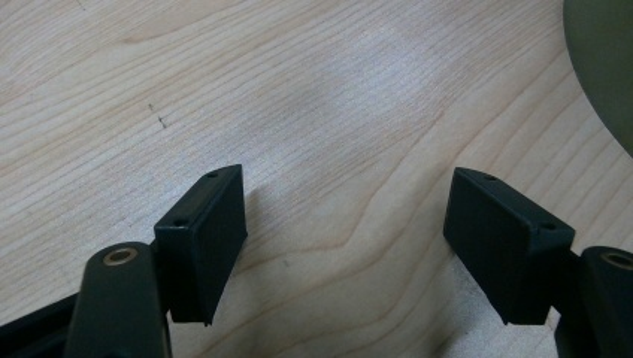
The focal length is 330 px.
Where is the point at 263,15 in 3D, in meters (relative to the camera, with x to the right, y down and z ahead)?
(-0.021, -0.065, 0.128)

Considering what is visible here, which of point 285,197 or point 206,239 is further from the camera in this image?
point 285,197

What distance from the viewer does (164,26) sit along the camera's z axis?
5.01 inches

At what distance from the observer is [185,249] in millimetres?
64

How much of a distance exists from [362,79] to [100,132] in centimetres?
9.6

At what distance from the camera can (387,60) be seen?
123mm

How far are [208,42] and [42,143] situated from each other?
6.9cm

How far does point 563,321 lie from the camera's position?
0.064 m

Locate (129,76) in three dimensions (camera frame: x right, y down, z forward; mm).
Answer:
(-71, -39, 121)

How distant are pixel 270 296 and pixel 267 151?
0.157 feet

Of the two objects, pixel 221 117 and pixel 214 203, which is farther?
pixel 221 117

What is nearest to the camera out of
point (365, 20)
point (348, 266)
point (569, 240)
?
point (569, 240)

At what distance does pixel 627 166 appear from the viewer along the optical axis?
0.111m

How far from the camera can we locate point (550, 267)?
0.064 m

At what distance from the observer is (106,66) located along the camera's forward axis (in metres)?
0.123

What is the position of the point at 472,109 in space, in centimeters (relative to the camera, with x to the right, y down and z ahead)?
(5.7, -2.5, 11.7)

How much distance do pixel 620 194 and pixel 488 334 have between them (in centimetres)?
6.7

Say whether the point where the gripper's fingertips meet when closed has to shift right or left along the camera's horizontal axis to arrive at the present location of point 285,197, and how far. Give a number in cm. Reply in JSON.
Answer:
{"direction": "left", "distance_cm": 2.0}

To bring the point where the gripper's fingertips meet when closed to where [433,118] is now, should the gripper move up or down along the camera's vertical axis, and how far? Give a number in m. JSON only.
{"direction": "up", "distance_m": 0.029}

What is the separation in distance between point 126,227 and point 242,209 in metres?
0.044

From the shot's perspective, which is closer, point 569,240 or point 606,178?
point 569,240

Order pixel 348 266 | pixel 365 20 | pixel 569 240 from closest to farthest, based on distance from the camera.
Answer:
pixel 569 240
pixel 348 266
pixel 365 20

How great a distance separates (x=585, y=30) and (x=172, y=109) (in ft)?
0.517

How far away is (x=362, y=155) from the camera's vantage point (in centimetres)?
11.3

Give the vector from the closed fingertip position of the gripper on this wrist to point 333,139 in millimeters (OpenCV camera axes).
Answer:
(-4, -21, 1)

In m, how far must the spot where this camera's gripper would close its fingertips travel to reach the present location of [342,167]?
0.012

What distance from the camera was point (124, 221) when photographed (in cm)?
10.7
